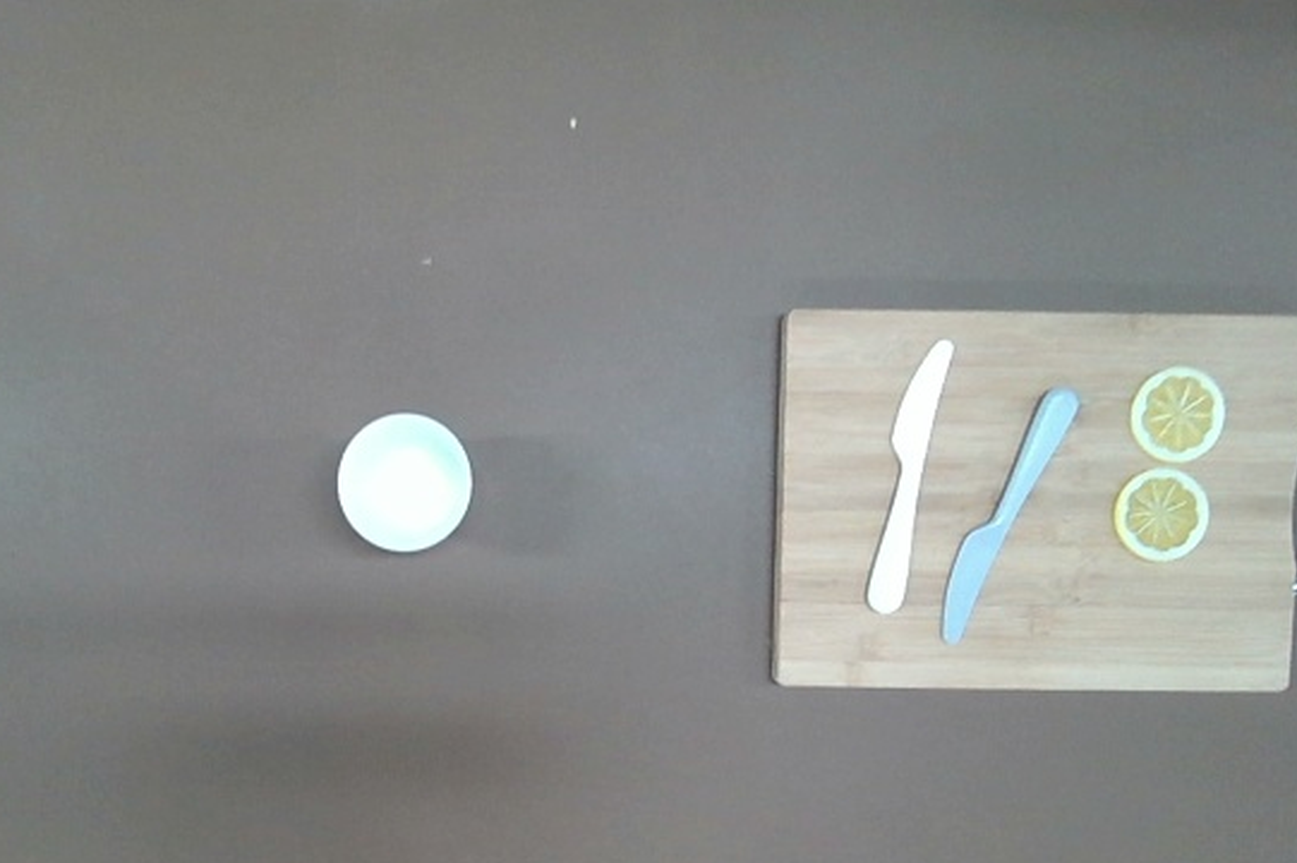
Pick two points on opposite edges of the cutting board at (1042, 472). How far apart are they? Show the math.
Real size ≈ 23.9 cm
Endpoints: (1039, 687), (1045, 315)
Size in pixels = √((1045 − 1039)² + (687 − 315)²) = 372 px
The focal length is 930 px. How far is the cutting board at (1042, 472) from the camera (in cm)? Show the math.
Distance from the camera = focal length × real size / size in pixels = 930 × 23.9 / 372 = 59.8 cm
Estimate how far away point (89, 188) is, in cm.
59.3
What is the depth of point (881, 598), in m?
0.60
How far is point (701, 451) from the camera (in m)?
0.60
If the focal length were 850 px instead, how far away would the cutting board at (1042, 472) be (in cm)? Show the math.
Distance from the camera = focal length × real size / size in pixels = 850 × 23.9 / 372 = 54.6 cm
